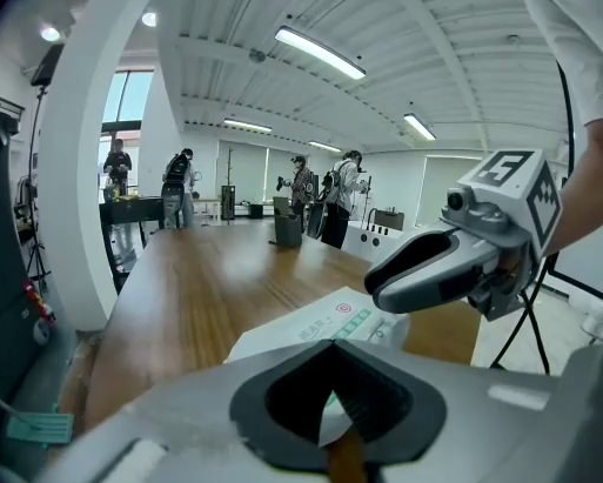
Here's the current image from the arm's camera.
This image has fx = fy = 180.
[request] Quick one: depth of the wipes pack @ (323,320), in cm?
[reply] 16.9cm
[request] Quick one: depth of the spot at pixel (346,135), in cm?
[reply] 448.1cm
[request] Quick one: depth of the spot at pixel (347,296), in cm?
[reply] 21.0cm
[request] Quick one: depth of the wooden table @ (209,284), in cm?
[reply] 32.3cm
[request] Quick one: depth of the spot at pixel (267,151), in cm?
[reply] 532.2cm
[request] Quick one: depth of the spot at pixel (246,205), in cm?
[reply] 567.5cm
